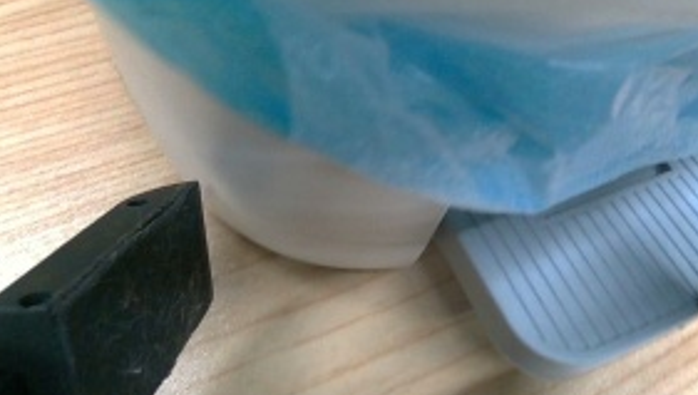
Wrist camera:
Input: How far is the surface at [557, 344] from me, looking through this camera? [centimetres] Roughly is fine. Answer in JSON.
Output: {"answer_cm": 9}
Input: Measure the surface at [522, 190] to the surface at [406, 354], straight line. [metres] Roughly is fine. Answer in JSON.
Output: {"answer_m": 0.05}
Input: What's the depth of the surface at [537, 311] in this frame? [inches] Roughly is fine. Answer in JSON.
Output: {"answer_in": 3}
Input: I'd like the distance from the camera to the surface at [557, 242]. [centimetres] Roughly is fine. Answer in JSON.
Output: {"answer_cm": 9}
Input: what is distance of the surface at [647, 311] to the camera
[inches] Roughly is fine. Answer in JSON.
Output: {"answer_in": 3}
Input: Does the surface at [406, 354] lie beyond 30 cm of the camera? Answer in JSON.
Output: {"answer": false}
